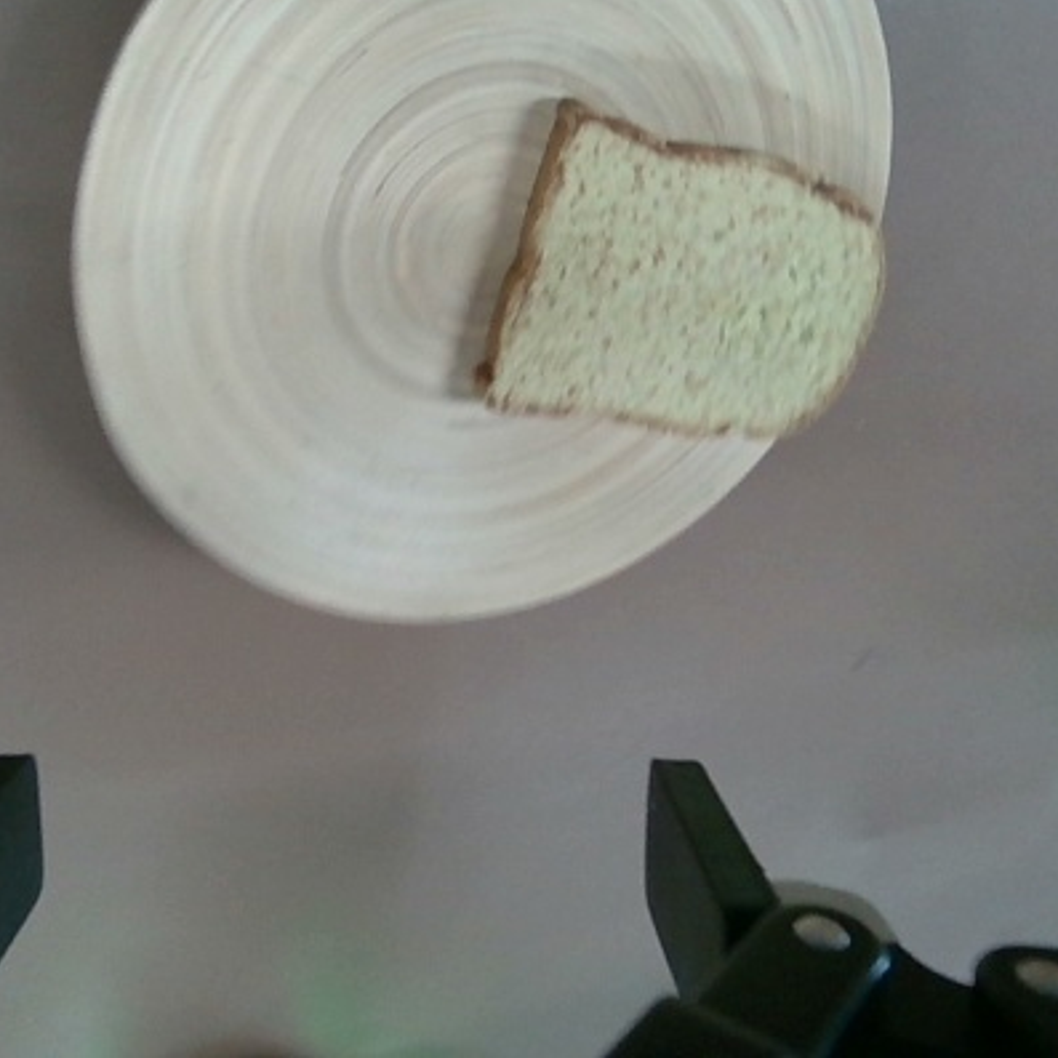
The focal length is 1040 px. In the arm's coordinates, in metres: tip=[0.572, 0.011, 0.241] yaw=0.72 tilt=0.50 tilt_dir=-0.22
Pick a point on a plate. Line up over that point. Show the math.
Plate: pixel (323, 259)
Going straight down, the gripper lands at: (173, 329)
Error right in the picture ≈ 0.057 m
Error up in the picture ≈ 0.013 m
Picture right, in the arm's axes = (cos(yaw), sin(yaw)) = (cos(0.72), sin(0.72)) = (0.752, 0.659)
Picture up, in the arm's axes = (-sin(yaw), cos(yaw)) = (-0.659, 0.752)
Move = error right * picture right + error up * picture up = 0.057 * (0.752, 0.659) + 0.013 * (-0.659, 0.752) = (0.034, 0.047) m
Goal = tip + move = (0.572, 0.011) + (0.034, 0.047) = (0.606, 0.058) m
Distance to move = sqrt(0.034^2 + 0.047^2) = 0.058 m
Lined up before the move (within 0.02 m)? 0.058 >= 0.02, so no
